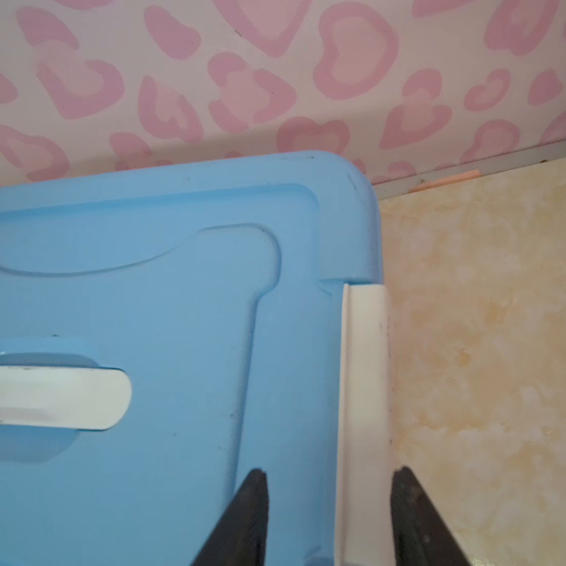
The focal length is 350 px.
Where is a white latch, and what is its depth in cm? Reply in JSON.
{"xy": [360, 409], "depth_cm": 12.6}
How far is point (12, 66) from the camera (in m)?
0.261
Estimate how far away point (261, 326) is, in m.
0.151
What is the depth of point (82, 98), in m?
0.288
